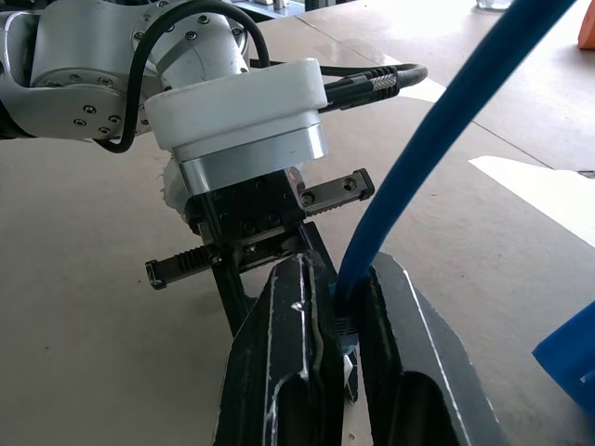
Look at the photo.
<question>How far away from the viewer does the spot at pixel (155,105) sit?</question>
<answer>10.7 cm</answer>
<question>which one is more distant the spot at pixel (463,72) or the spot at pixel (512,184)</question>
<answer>The spot at pixel (512,184)</answer>
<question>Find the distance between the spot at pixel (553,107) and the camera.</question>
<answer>33.7 cm</answer>
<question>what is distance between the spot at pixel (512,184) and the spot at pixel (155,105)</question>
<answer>26.0 cm</answer>
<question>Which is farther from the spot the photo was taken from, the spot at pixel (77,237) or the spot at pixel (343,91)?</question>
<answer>The spot at pixel (77,237)</answer>
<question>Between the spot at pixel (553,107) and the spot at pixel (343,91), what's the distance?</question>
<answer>31.5 cm</answer>
